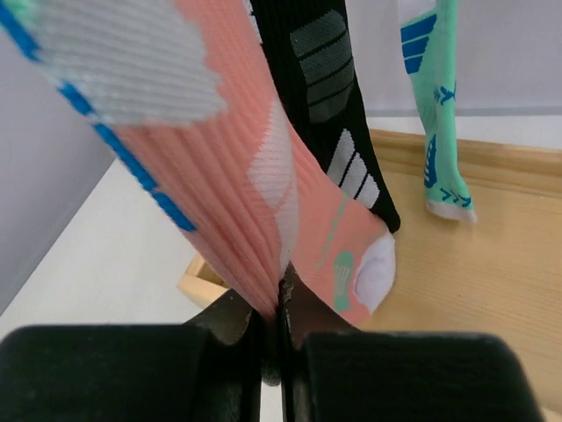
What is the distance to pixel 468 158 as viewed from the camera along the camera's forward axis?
0.339m

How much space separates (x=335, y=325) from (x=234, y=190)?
0.039 metres

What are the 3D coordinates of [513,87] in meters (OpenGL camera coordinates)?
(0.280, 0.152, -0.409)

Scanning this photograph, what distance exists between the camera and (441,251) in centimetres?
32.2

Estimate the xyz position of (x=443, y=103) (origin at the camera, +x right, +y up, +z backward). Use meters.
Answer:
(0.120, 0.082, -0.253)

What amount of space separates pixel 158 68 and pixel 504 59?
453 mm

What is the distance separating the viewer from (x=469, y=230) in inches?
12.87

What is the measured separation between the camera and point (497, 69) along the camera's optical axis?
39.9 centimetres

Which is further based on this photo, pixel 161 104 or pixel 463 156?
pixel 463 156

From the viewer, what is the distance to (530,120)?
0.399 meters

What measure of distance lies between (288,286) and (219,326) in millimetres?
36

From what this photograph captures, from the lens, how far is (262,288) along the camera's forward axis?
0.306ft

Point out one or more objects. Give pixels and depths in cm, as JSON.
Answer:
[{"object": "teal sock", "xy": [439, 114], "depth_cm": 25.8}, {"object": "black sock", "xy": [329, 97], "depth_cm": 20.5}, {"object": "salmon sock", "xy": [237, 202], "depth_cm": 8.2}]

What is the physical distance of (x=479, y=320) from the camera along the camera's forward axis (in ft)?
0.913

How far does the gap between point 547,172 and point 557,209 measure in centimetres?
3.7

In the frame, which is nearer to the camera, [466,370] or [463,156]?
[466,370]

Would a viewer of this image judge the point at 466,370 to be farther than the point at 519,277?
No

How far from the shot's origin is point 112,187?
0.513m
